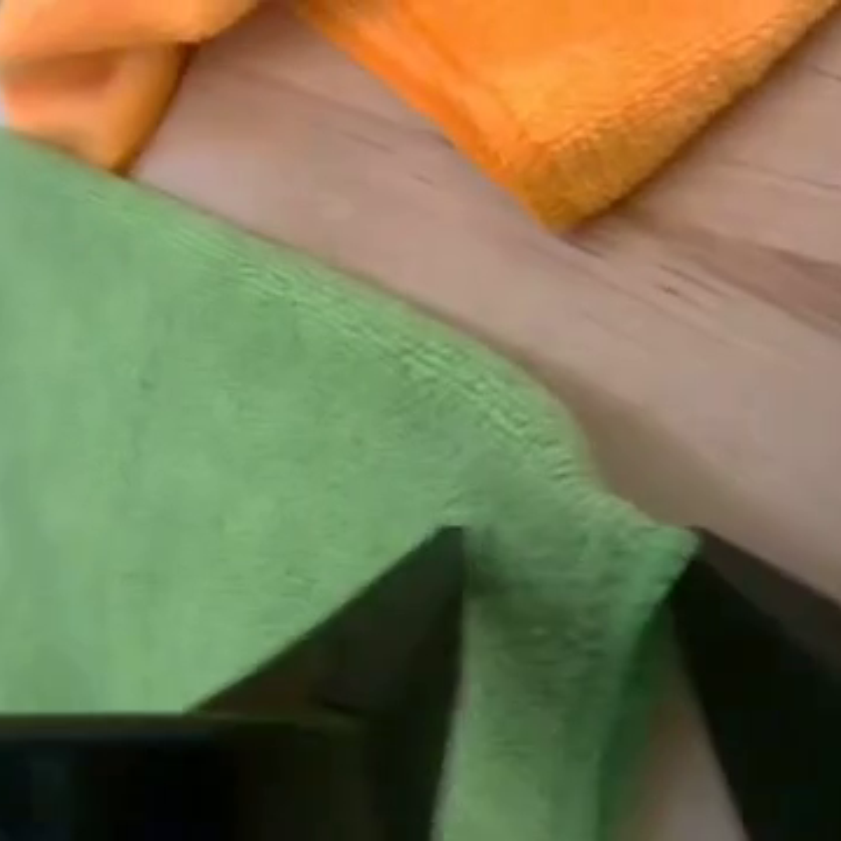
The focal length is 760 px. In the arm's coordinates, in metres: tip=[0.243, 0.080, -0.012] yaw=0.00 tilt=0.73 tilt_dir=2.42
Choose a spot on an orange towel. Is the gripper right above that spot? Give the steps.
Orange towel: pixel (568, 85)
Going straight down, the gripper lands at: (586, 553)
Gap right in the picture: about -0.001 m
Gap up in the picture: about 0.069 m
Picture right, in the arm's axes = (cos(yaw), sin(yaw)) = (cos(0.00), sin(0.00)) = (1.000, 0.000)
Picture up, in the arm's axes = (-sin(yaw), cos(yaw)) = (0.000, 1.000)
Move = gap right * picture right + gap up * picture up = -0.001 * (1.000, 0.000) + 0.069 * (0.000, 1.000) = (-0.001, 0.069) m
Target = tip + move = (0.243, 0.080) + (-0.001, 0.069) = (0.242, 0.149) m
Length of the move = sqrt((-0.001)^2 + 0.069^2) = 0.069 m
Lined up (within 0.02 m)? 0.069 >= 0.02, so no
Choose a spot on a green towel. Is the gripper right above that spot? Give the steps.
Green towel: pixel (183, 431)
Going straight down, the gripper lands at: (586, 553)
Gap right in the picture: about -0.105 m
Gap up in the picture: about 0.022 m
Picture right, in the arm's axes = (cos(yaw), sin(yaw)) = (cos(0.00), sin(0.00)) = (1.000, 0.000)
Picture up, in the arm's axes = (-sin(yaw), cos(yaw)) = (0.000, 1.000)
Move = gap right * picture right + gap up * picture up = -0.105 * (1.000, 0.000) + 0.022 * (0.000, 1.000) = (-0.105, 0.022) m
Target = tip + move = (0.243, 0.080) + (-0.105, 0.022) = (0.138, 0.102) m
Length of the move = sqrt((-0.105)^2 + 0.022^2) = 0.107 m
Lined up (within 0.02 m)? 0.107 >= 0.02, so no
